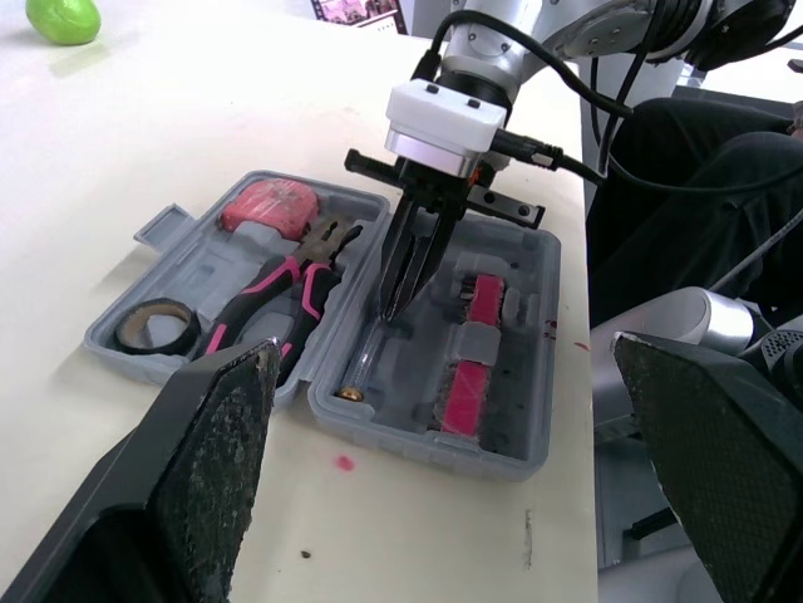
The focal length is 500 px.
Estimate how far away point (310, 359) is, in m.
0.249
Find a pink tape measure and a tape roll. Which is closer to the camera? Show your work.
Pink tape measure: pixel (270, 206), depth ≈ 33.8 cm
Tape roll: pixel (157, 329), depth ≈ 26.1 cm
Depths: 26.1 < 33.8
Closer to the camera: tape roll
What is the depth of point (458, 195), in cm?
25.2
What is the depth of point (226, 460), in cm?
7.3
